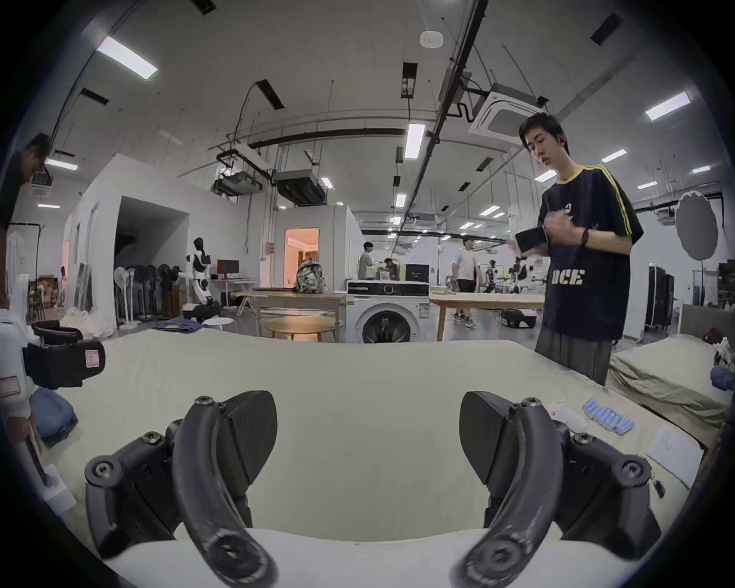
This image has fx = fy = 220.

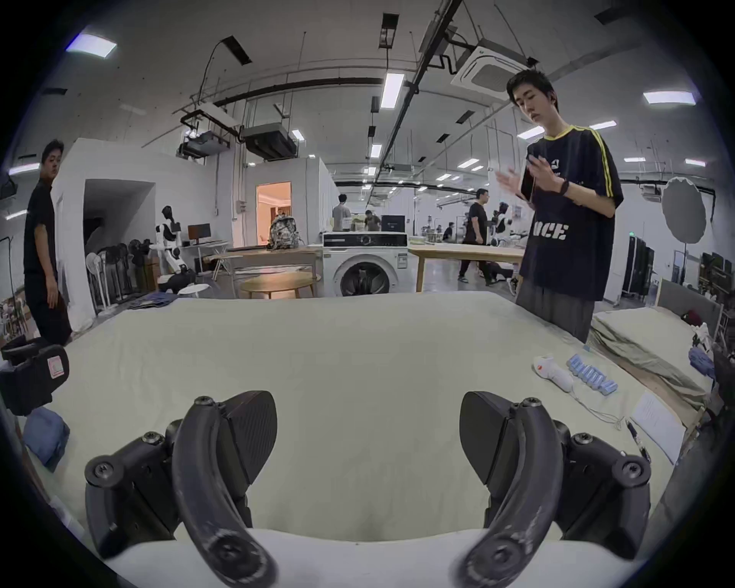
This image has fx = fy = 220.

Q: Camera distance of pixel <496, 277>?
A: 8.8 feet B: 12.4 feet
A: B
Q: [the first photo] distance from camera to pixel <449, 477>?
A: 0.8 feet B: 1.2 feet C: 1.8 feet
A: A
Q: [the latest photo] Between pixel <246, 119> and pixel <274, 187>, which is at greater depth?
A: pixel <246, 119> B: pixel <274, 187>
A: B
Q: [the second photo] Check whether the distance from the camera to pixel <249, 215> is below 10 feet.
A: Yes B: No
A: B
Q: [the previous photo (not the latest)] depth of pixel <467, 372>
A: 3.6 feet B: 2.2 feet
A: B
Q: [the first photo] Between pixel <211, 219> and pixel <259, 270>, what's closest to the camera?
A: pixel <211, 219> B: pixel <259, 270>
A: A
